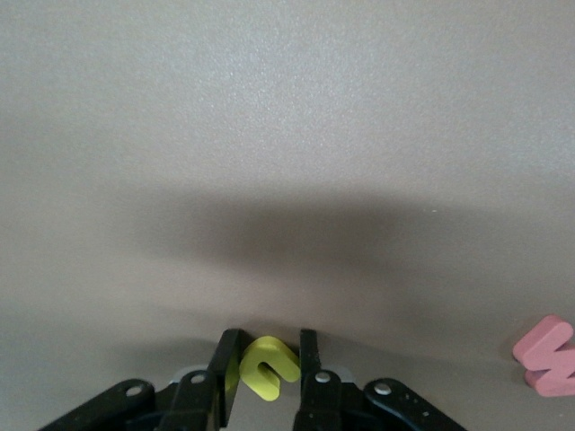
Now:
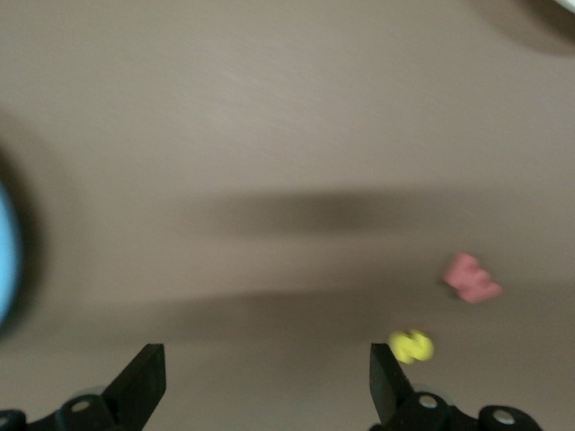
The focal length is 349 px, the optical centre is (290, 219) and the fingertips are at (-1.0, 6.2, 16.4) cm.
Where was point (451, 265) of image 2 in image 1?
[532, 332]
